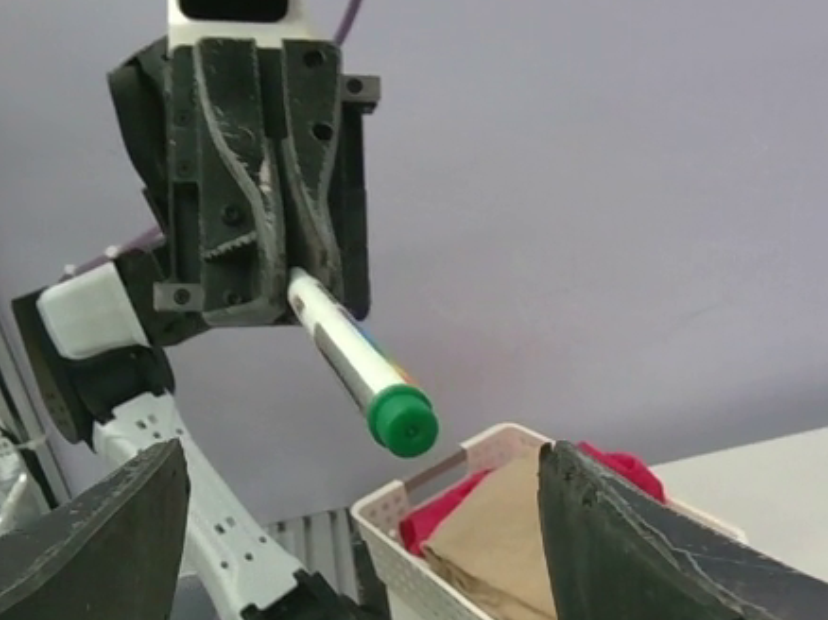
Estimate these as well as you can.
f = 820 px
<question>What is the current distance between the fingertips and the green cap?</question>
<answer>Approx. 2.6cm.</answer>
